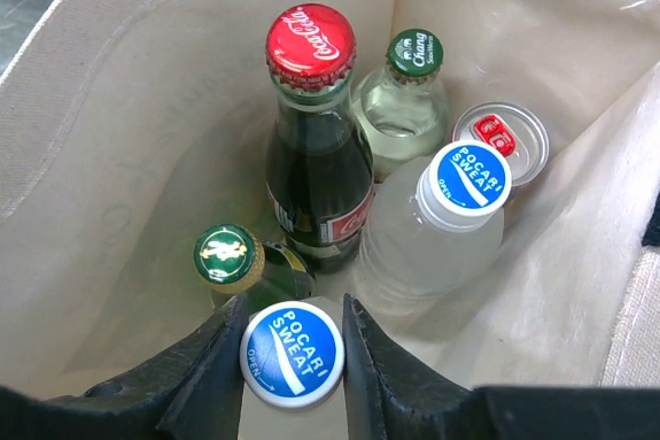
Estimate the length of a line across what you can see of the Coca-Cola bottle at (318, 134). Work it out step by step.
True size ~ 4.1 cm
Edge pixels: (272, 134), (365, 134)
Apparent size = 365 - 272 = 93 px
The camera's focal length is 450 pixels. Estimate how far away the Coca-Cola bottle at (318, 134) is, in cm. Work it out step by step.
Distance = focal length * true size / apparent size = 450 * 4.1 / 93 = 19.8 cm
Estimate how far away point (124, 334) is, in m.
0.247
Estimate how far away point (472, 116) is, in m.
0.250
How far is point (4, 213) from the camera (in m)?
0.146
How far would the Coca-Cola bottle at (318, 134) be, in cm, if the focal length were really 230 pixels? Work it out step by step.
Distance = focal length * true size / apparent size = 230 * 4.1 / 93 = 10.1 cm
